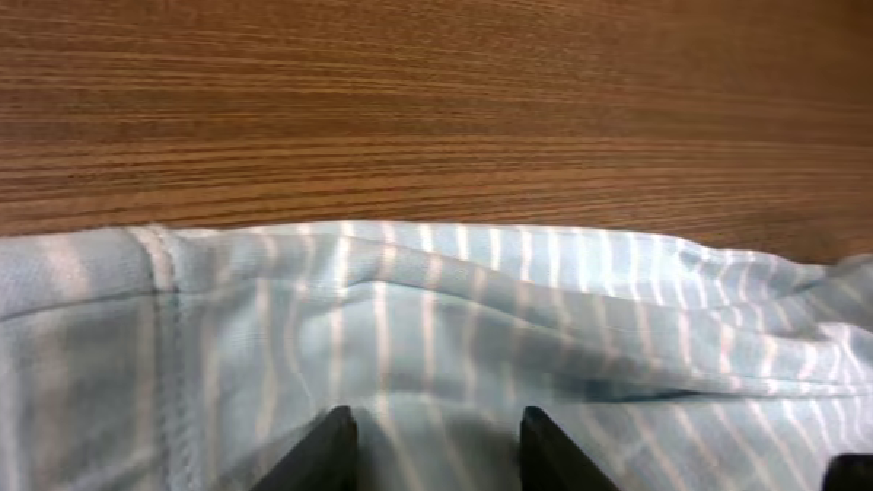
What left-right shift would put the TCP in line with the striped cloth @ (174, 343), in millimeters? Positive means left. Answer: 50
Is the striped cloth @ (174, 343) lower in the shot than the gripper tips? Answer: no
